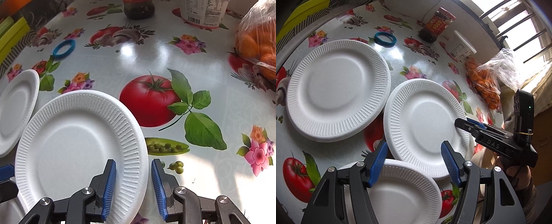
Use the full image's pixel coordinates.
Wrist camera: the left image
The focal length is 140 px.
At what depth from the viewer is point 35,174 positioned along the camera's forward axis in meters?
0.130

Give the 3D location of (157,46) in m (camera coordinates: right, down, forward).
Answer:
(0.030, -0.099, 0.198)

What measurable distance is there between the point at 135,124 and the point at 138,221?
0.092 metres

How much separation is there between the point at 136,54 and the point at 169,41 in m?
0.059

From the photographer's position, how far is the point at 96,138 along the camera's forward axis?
14.0 cm

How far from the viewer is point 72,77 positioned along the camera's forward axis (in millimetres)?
197

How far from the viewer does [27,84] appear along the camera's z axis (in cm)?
20.3

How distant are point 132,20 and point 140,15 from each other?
0.020 meters

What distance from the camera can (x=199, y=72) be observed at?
0.167 meters

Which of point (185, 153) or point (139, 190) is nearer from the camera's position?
point (139, 190)

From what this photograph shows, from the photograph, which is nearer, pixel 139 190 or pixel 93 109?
pixel 139 190

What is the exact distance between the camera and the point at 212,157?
4.70 inches

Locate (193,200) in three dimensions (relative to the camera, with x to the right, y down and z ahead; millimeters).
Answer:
(32, 48, 64)

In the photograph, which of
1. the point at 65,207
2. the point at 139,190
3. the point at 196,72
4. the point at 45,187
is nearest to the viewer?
the point at 65,207

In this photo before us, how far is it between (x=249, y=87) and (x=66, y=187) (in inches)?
10.08

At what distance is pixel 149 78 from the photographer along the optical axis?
17.2cm

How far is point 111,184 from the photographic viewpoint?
0.090 metres

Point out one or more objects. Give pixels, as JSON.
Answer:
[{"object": "white plastic tub", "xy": [203, 2]}]
